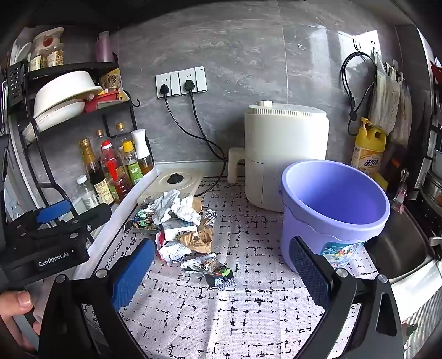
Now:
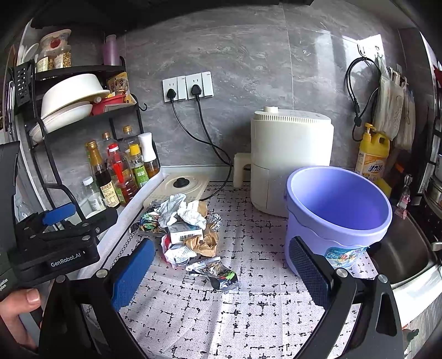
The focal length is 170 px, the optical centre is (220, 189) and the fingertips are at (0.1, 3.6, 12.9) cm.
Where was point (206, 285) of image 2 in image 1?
[201, 282]
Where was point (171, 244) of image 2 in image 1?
[166, 241]
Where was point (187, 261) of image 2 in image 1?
[182, 258]
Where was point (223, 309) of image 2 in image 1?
[220, 306]
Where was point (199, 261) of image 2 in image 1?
[194, 258]
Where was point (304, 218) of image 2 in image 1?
[300, 213]
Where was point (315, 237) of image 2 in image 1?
[312, 233]
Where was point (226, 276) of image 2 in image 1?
[222, 272]
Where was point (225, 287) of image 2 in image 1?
[221, 284]
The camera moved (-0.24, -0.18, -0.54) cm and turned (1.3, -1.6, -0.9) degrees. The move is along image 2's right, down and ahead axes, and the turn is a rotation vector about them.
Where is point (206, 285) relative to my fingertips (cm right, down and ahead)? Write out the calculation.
Same point in image 1: (201, 282)
Lens distortion: too large to triangulate
Estimated depth ≈ 28.1 cm
Right of the camera ≈ -2.8 cm
Down from the camera ≈ 18.1 cm
From the fingertips = (right, down, depth) − fingertips = (-2.8, 18.1, 28.1) − (0.1, 3.6, 12.9) = (-2.9, 14.5, 15.2) cm
If I closed now, would that point be between the fingertips? no
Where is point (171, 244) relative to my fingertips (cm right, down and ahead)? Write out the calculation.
Same point in image 1: (166, 241)
Lens distortion: small
Corrected for the turn = (166, 241) rotated by (-1.3, 1.6, 0.9) degrees = (170, 244)
Disparity in x = 170 − 171 = -1 px, too small to triangulate
Estimated depth ≈ 31.4 cm
Right of the camera ≈ -9.7 cm
Down from the camera ≈ 11.0 cm
From the fingertips = (right, down, depth) − fingertips = (-9.7, 11.0, 31.4) − (0.1, 3.6, 12.9) = (-9.8, 7.4, 18.5) cm
If I closed now, would that point be between the fingertips? no
